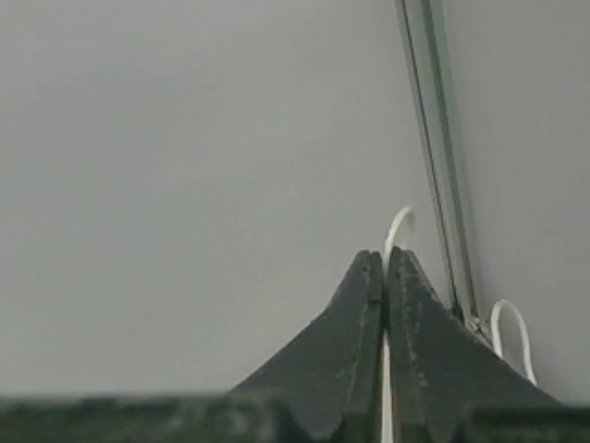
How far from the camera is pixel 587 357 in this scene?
0.617 m

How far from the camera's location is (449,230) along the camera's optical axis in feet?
2.573

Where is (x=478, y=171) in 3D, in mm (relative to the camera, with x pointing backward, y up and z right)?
(-680, 48, 179)

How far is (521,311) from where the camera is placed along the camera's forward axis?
72.9 cm

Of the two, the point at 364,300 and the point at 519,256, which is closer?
the point at 364,300

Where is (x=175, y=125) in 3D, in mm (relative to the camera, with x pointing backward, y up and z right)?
(-612, 80, -98)

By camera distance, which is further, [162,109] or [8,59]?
[162,109]

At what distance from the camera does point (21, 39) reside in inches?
20.91

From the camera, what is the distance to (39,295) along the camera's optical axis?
662 mm

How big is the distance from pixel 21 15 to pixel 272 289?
0.359m

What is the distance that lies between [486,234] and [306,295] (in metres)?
0.202

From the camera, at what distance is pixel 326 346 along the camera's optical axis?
0.095 metres

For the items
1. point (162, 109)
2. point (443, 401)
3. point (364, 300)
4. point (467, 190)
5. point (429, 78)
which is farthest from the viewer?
point (467, 190)

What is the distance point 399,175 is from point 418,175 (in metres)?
0.023

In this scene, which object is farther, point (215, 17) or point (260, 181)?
point (260, 181)

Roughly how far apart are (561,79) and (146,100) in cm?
32.3

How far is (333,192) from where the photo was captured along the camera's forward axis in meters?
0.710

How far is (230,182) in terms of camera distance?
0.662 m

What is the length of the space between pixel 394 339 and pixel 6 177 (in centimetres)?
54.7

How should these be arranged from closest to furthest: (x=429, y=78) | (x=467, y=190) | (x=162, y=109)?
(x=162, y=109) < (x=429, y=78) < (x=467, y=190)

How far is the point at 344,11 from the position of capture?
0.601 metres

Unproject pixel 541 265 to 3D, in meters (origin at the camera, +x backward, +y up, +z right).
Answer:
(-0.627, -0.040, 0.222)

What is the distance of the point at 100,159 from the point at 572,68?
0.377 m
